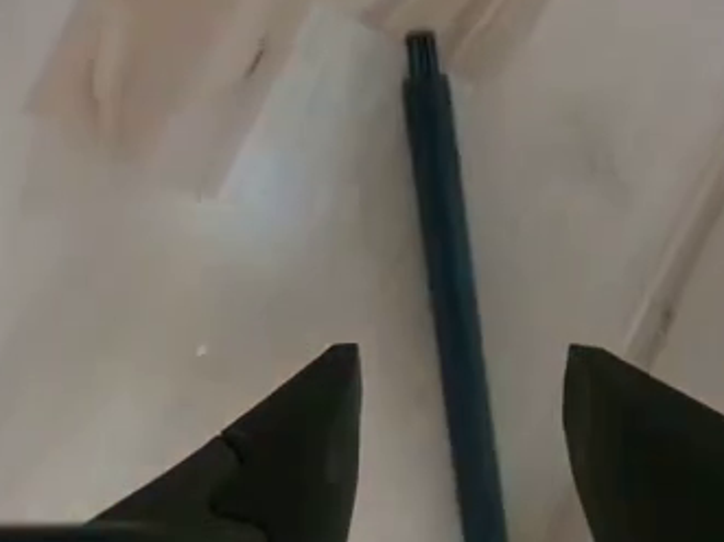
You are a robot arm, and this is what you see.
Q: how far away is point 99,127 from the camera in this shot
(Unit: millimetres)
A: ~150 mm
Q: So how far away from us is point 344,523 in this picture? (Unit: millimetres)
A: ~94 mm
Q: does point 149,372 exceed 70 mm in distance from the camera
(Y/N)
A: Y
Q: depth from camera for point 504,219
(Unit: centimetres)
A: ~15.3 cm
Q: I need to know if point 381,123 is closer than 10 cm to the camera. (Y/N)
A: N
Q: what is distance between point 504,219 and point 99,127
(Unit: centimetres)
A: ~8.7 cm
